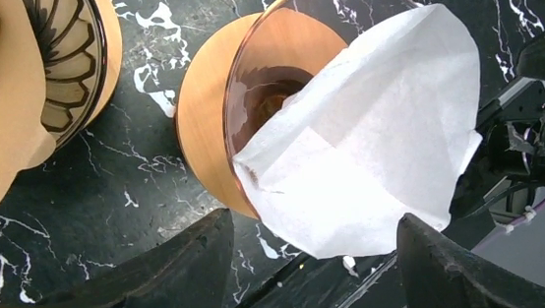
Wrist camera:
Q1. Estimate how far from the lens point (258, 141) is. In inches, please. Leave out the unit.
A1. 6.0

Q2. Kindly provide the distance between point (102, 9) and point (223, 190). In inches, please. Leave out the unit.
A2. 4.7

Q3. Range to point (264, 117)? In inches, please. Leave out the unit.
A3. 9.6

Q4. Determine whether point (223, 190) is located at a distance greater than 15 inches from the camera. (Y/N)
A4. N

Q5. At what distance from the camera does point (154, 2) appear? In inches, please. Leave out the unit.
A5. 14.1

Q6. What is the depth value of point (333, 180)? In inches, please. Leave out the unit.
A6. 6.5

